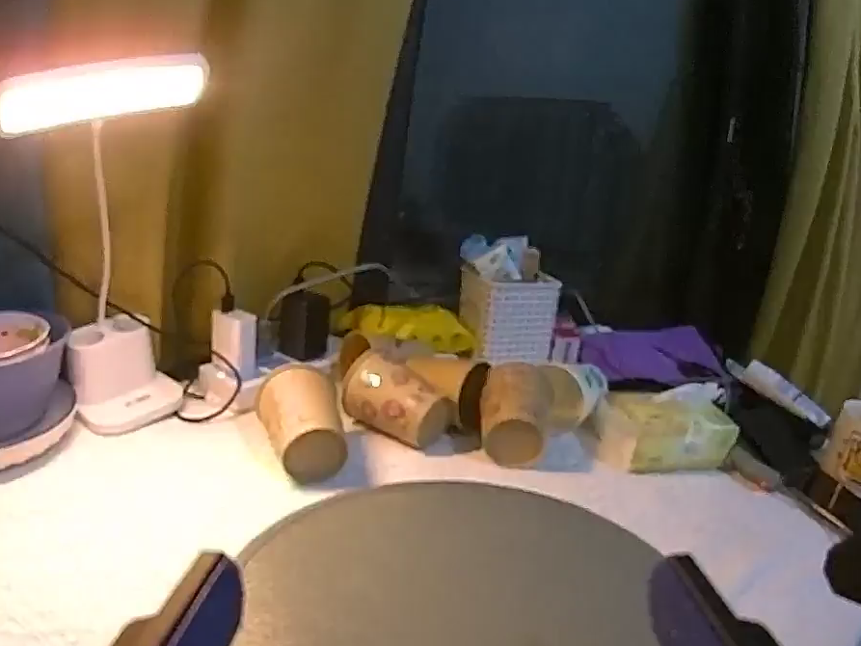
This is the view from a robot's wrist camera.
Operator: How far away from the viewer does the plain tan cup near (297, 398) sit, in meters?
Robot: 0.459 meters.
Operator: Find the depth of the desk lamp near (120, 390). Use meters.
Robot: 0.503 meters.
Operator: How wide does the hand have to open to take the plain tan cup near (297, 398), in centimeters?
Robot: 6.0 centimeters.
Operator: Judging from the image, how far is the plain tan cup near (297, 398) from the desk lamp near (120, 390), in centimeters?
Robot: 19.7 centimeters.
